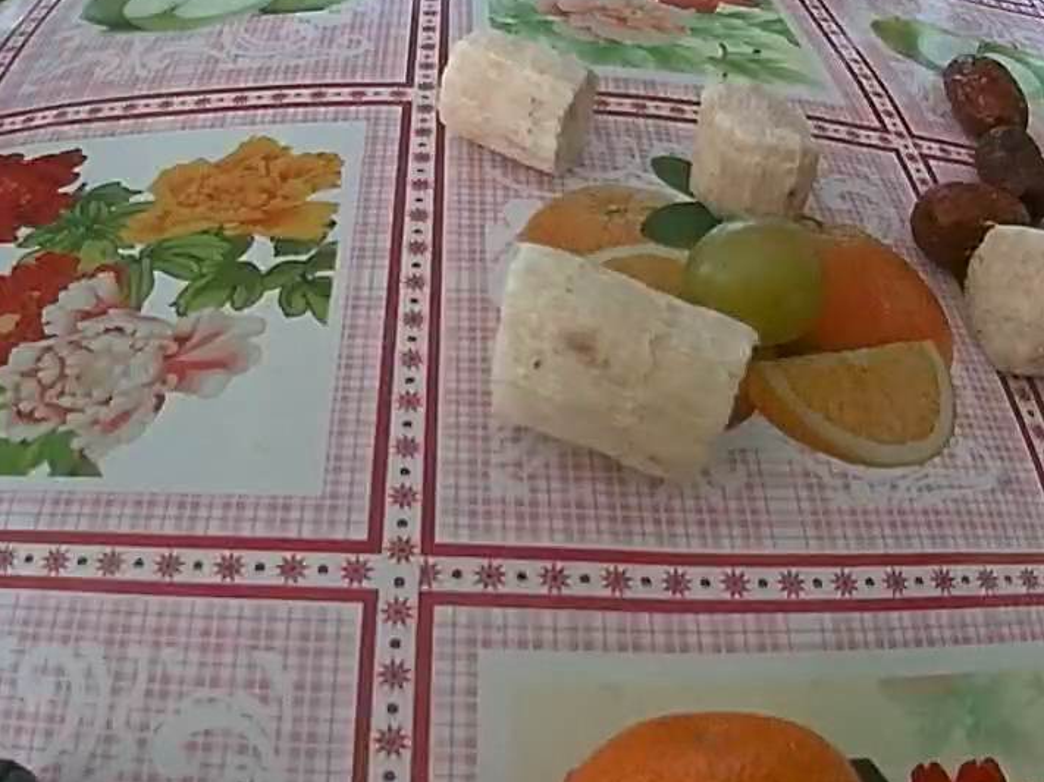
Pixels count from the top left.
Q1. To lose sight of the green grape @ (748, 267) as quickly as possible by panning, which way should the camera go, left or right?
A1. left

Q2. To push the green grape @ (748, 267) off the nearer of the photo's left and right edges, which side of it do I poke, right or left?
A2. left

